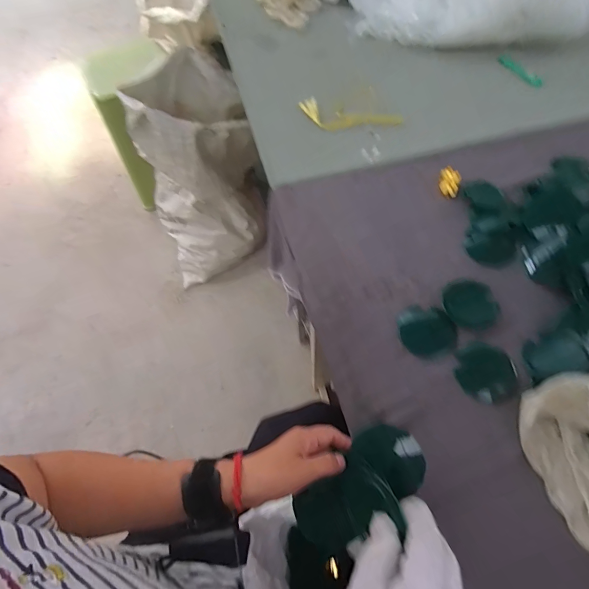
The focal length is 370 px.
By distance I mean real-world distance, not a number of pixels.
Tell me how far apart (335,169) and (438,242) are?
8.68 inches

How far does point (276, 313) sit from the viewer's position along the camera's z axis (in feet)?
3.882

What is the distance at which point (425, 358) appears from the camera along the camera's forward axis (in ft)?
1.590

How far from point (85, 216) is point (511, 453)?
5.404 ft

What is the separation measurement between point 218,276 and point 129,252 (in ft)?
1.483

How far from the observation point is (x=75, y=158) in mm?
1794

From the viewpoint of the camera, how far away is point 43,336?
4.020ft

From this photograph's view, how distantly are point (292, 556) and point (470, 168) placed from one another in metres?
0.651

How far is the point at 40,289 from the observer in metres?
1.530

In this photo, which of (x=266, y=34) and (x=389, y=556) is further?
(x=266, y=34)

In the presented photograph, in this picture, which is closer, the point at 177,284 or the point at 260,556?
the point at 260,556

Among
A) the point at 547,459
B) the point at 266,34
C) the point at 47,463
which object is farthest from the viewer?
the point at 266,34

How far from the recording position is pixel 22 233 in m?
1.568

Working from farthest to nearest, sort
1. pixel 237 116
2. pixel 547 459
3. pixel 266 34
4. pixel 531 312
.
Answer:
pixel 237 116 → pixel 266 34 → pixel 531 312 → pixel 547 459

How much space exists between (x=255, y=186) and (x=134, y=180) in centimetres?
66.7

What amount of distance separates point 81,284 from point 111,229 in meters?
0.257

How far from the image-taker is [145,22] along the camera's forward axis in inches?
60.26

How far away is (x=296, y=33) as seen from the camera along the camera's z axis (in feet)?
2.901

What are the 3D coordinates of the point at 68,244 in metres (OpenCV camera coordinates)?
(-0.925, -0.205, 1.533)

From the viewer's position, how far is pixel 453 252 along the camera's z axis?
22.10 inches

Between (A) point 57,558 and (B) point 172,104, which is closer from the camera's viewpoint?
(A) point 57,558

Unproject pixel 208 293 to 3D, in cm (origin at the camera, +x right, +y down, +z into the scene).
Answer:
(-29.4, -0.3, 128.1)

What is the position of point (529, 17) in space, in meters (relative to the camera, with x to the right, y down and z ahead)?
(0.495, -0.583, 0.787)
